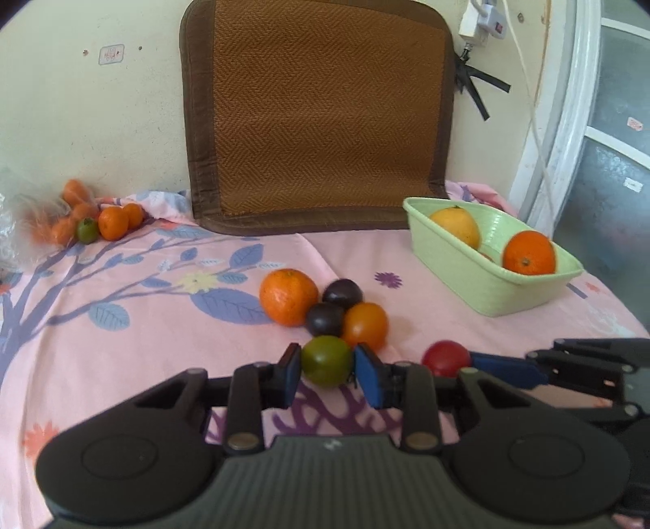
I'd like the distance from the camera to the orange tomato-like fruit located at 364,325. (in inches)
6.9in.
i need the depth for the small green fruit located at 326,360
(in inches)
5.7in.
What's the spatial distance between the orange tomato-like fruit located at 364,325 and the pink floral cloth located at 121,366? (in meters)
0.149m.
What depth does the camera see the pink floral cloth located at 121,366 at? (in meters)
0.142m.
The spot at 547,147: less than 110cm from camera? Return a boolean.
True
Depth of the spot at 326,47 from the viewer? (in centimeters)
29.0cm.
